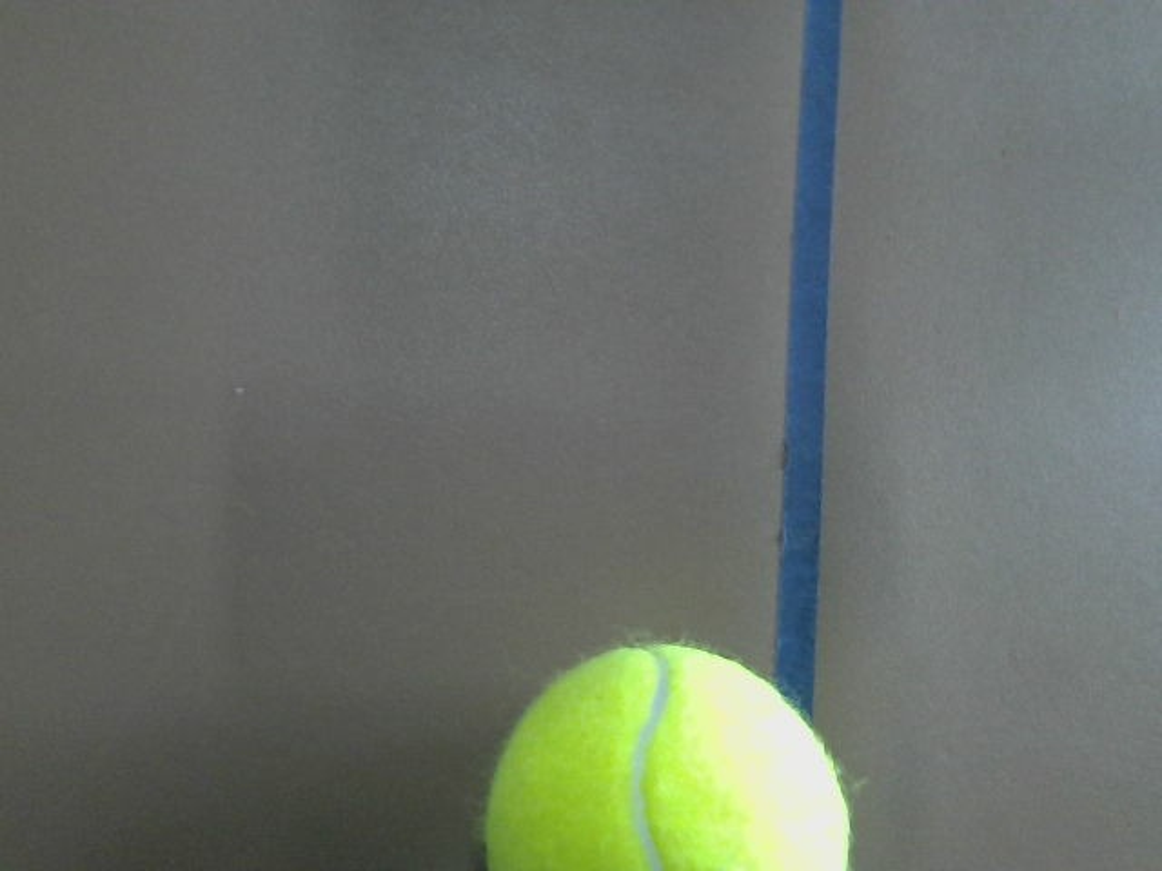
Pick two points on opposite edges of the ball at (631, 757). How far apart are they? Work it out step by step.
True size ≈ 6.0 cm
Endpoints: (502, 757), (828, 757)
Apparent size = 828 − 502 = 326 px
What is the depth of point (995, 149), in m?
0.228
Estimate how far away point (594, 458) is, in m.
0.206
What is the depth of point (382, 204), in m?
0.205
